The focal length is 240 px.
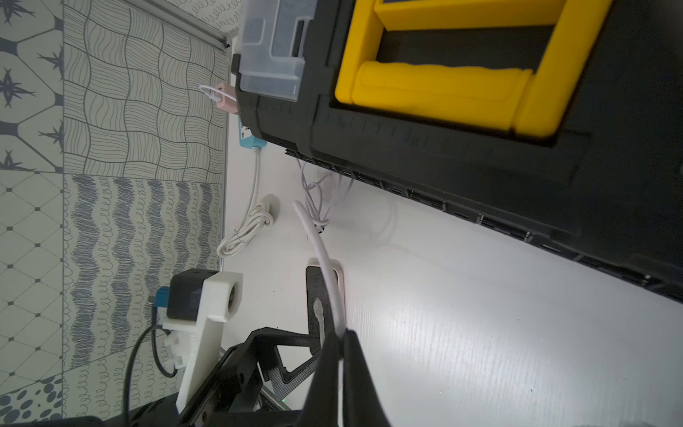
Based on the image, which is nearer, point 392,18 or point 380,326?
point 392,18

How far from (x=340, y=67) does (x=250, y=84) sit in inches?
4.02

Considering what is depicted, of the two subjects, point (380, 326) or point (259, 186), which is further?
point (259, 186)

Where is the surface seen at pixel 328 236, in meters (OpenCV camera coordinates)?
(-0.016, 0.042, 0.407)

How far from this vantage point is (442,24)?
13.7 cm

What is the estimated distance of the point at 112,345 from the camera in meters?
0.520

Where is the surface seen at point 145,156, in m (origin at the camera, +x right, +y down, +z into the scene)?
(-0.434, -0.112, 0.538)

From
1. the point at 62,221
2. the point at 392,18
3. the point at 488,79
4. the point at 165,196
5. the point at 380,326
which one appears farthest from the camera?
the point at 165,196

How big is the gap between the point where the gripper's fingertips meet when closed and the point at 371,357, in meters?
0.313

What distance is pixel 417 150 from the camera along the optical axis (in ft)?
0.445

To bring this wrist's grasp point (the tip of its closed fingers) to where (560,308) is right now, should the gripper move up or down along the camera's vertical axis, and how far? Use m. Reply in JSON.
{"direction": "down", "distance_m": 0.041}

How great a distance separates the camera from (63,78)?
429mm

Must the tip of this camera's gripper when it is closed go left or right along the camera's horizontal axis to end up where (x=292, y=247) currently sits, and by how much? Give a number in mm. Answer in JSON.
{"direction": "left", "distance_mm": 88}

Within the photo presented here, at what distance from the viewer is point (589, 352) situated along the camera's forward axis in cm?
22.6

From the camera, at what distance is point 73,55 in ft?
1.432

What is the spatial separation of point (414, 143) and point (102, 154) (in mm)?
626

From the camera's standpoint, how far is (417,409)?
1.057ft

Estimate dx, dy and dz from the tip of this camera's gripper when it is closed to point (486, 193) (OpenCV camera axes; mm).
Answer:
(75, -59, 27)

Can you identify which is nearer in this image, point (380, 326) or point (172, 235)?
point (380, 326)

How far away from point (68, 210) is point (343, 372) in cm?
63.6

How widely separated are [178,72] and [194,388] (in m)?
0.650

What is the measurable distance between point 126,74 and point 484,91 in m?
0.676

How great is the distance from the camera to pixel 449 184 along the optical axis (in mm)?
134

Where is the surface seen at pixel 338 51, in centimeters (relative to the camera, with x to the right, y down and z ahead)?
(0.0, -9.9, 16.1)

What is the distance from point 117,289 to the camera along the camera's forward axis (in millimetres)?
519

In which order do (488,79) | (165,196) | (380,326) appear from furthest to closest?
(165,196)
(380,326)
(488,79)

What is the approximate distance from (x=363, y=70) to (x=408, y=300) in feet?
0.905
